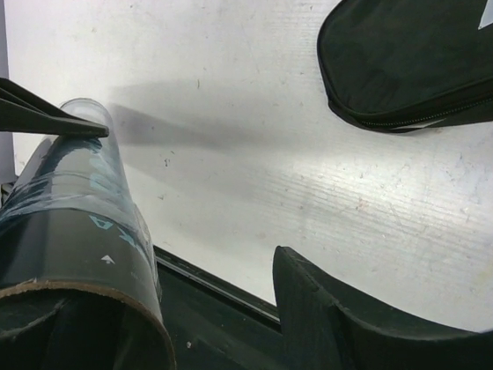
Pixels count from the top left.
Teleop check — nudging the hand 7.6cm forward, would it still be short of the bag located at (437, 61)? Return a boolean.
True
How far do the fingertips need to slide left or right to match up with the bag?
Right: 15.1cm
